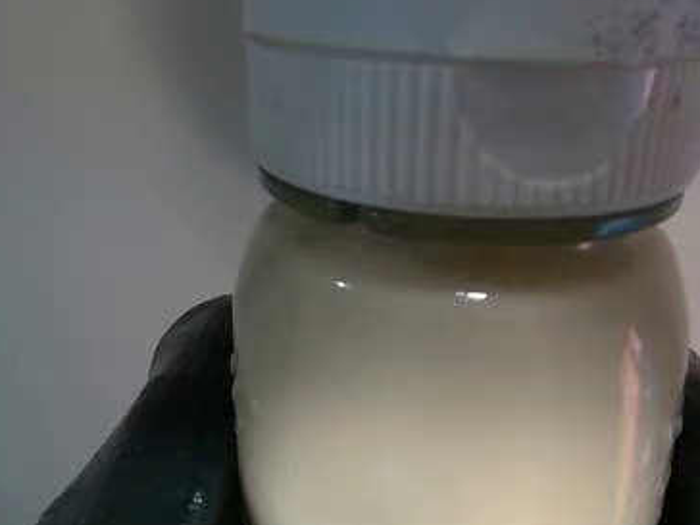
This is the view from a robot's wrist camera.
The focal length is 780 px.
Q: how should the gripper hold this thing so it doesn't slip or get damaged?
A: grip the sides firmly but gently, and keep it upright
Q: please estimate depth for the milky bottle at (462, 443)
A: 56 millimeters
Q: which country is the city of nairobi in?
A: kenya
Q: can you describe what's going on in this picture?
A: a rounded bottle with pale, cream-coloured contents and a ribbed white cap fills most of the view. dark gripper fingers show on either side of it near the bottom. the background is a plain greyish surface.
